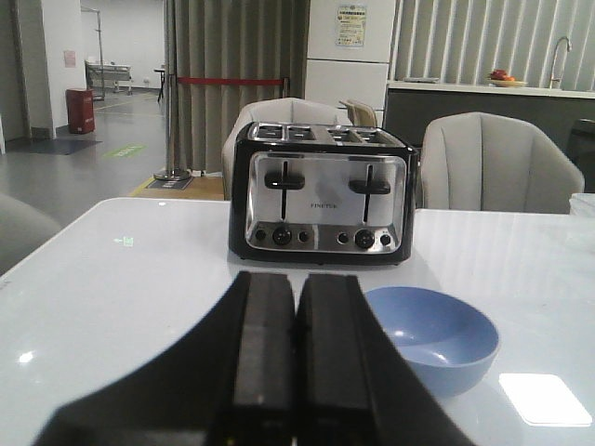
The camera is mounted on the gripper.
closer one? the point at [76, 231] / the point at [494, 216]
The point at [76, 231].
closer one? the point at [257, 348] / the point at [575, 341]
The point at [257, 348].
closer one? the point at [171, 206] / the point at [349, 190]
The point at [349, 190].
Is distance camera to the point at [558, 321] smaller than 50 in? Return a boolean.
True
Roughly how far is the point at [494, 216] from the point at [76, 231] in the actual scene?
30.8 in.
